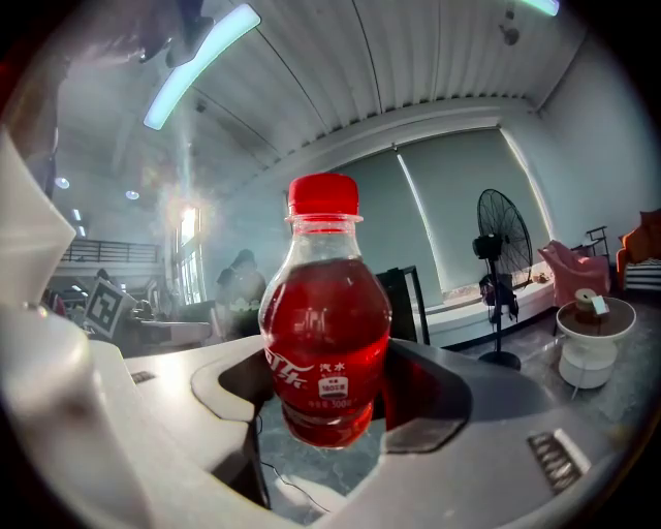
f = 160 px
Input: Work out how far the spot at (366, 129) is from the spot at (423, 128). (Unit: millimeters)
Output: 767 mm
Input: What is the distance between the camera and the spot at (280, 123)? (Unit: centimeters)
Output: 143.7 cm
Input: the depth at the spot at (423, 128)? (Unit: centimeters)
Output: 145.7 cm
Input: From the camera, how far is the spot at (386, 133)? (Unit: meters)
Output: 1.616 m
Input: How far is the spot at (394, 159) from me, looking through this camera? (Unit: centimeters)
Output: 174.2 cm
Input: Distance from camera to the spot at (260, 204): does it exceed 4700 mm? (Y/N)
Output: N
